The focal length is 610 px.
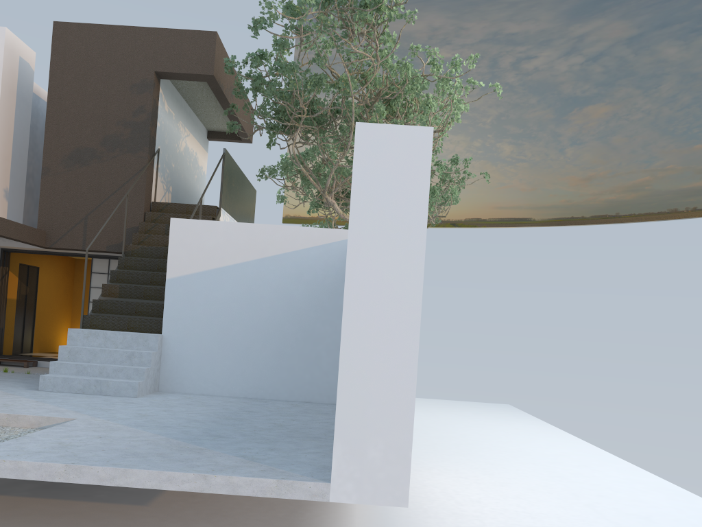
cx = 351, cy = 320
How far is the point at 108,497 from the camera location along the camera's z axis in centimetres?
562

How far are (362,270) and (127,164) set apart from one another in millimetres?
7648

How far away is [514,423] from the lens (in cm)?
1281

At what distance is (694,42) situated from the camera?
56.1 feet

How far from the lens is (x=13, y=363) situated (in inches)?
419

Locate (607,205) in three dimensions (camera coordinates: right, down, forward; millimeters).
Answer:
(7843, -3518, 18491)

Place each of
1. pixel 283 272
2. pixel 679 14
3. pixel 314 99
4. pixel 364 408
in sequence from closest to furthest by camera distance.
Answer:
pixel 364 408 < pixel 283 272 < pixel 314 99 < pixel 679 14

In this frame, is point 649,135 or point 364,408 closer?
point 364,408

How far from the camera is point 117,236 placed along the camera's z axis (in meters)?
9.98

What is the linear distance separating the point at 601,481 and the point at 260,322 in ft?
15.9

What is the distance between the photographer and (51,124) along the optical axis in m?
10.0

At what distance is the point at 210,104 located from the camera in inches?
467

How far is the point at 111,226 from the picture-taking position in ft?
32.8

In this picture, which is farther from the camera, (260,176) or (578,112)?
(578,112)

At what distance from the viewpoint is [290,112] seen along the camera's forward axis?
9.53 metres

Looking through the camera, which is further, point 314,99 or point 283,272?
point 314,99

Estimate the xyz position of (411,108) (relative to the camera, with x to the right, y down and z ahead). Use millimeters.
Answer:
(974, -3411, 9717)

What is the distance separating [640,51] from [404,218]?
18.2 m

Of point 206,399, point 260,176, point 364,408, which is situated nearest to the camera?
point 364,408

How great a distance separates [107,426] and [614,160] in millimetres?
17675

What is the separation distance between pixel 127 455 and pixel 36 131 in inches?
454

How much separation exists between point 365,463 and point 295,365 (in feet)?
13.6

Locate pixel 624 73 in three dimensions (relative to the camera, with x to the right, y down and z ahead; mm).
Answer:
(8306, -7524, 18403)
